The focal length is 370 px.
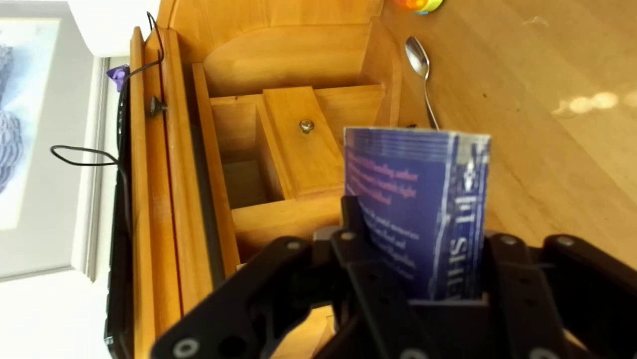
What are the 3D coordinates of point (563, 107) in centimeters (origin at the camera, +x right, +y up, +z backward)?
(23.9, 7.2, -36.1)

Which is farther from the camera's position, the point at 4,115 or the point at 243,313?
the point at 4,115

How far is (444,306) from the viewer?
3.72 inches

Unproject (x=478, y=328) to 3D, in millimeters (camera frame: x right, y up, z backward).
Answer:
(37, -35, -86)

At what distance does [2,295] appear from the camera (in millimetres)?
543

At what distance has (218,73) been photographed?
25.09 inches

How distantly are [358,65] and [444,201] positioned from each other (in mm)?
658

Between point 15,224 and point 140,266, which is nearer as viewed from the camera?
point 140,266

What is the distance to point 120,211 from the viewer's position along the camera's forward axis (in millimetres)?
396

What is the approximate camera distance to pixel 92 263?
602 mm

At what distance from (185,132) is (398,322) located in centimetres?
42.0

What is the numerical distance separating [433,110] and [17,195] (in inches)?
29.08

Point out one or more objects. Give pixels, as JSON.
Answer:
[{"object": "thick paperback book", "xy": [403, 180]}]

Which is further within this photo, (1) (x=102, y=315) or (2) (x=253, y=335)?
(1) (x=102, y=315)

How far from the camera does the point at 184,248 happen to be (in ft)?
1.172

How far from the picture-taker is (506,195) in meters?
0.450

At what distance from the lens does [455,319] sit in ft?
0.296

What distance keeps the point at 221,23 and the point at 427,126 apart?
0.367 metres
